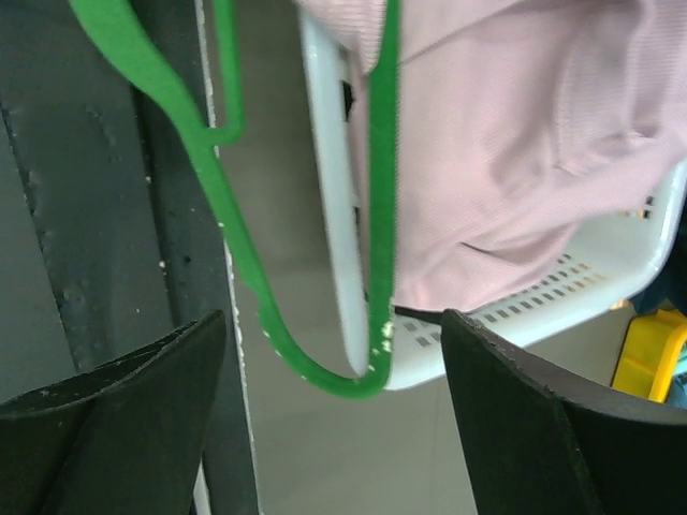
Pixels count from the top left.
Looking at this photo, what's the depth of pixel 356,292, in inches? Depth: 8.0 in.
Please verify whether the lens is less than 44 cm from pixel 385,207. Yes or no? yes
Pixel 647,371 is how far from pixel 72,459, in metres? Somewhere around 0.595 m.
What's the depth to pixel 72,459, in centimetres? It's roughly 6.3 cm from the lens.
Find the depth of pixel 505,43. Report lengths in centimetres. About 15.5 cm.
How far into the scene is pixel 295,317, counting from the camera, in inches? That's 12.5 in.
